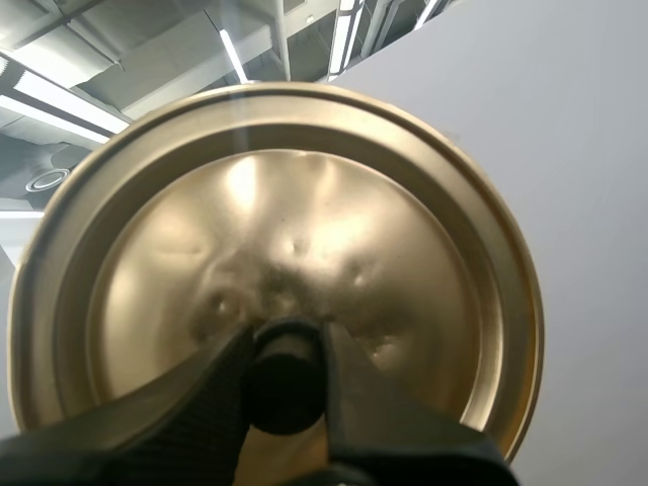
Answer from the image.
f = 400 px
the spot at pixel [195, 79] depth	107.6 in
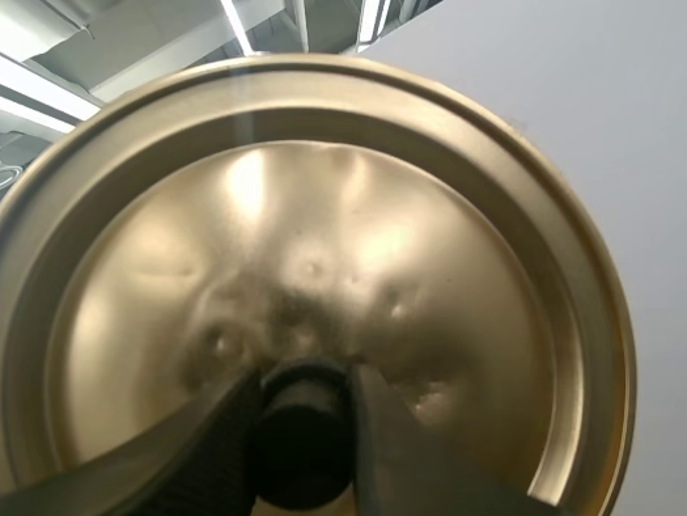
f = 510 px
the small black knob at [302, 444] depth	4.4 in
